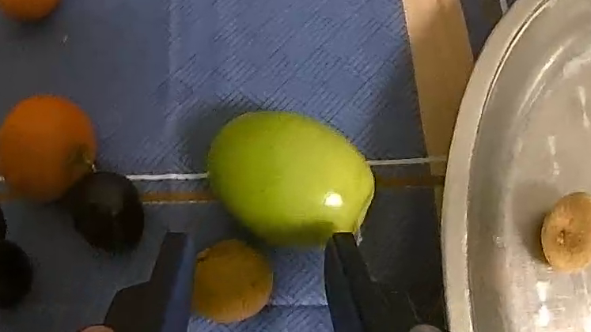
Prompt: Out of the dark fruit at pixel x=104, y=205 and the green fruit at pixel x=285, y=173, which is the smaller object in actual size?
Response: The dark fruit.

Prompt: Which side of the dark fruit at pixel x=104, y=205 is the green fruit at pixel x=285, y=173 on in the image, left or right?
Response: Right.

